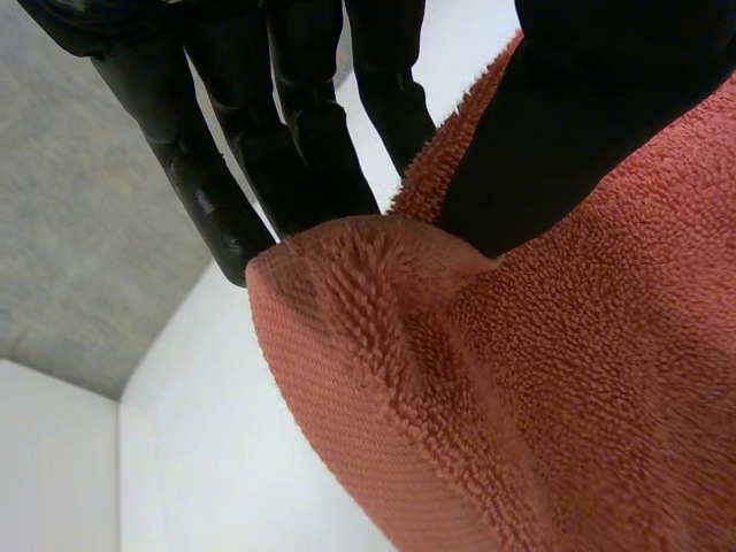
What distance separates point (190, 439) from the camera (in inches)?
16.59

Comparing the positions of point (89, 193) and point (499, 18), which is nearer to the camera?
point (499, 18)

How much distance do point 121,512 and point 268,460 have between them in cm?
21.7

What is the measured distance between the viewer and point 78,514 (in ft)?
1.363

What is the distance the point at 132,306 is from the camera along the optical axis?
608 mm

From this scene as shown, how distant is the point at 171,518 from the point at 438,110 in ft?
1.437

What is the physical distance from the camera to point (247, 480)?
0.340m

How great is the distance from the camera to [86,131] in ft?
1.744

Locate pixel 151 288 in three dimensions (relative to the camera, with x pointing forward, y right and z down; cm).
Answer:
(61.3, -29.7, 1.1)

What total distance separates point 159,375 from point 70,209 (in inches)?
9.01

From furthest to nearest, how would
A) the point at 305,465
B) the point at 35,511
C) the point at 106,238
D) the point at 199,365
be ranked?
the point at 106,238 > the point at 199,365 > the point at 35,511 > the point at 305,465

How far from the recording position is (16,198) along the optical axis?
0.518 metres

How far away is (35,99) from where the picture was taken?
50.1 cm

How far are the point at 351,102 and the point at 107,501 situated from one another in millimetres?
535

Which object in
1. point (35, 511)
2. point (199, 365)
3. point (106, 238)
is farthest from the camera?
point (106, 238)

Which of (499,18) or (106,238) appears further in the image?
(106,238)

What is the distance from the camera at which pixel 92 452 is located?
1.626ft

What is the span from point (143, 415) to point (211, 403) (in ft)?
0.490

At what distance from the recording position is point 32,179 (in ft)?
1.706

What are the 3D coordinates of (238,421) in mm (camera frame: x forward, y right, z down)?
(387, -112, 122)

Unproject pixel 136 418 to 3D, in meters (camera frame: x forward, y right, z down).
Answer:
(0.534, -0.278, 0.165)

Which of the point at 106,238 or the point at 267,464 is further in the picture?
the point at 106,238

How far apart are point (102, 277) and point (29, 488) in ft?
0.857
